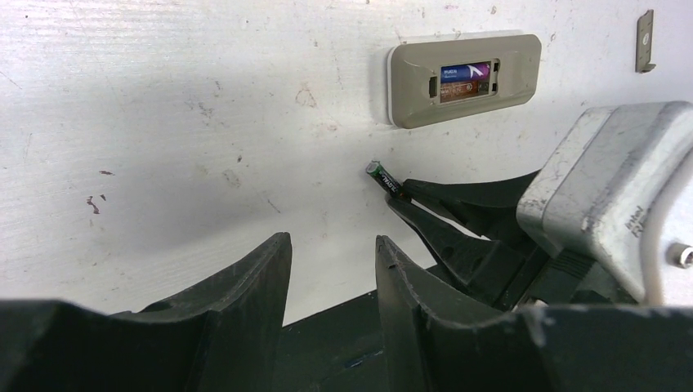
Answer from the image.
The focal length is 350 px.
depth to the remote seen at (464, 77) ... 22.2 cm
farther target (the surface at (310, 316), the surface at (669, 81)) ... The surface at (669, 81)
depth of the surface at (547, 101) ... 30.9 cm
the surface at (228, 256) range from camera ... 20.0 cm
lens-to-surface at (308, 357) distance ... 25.6 cm
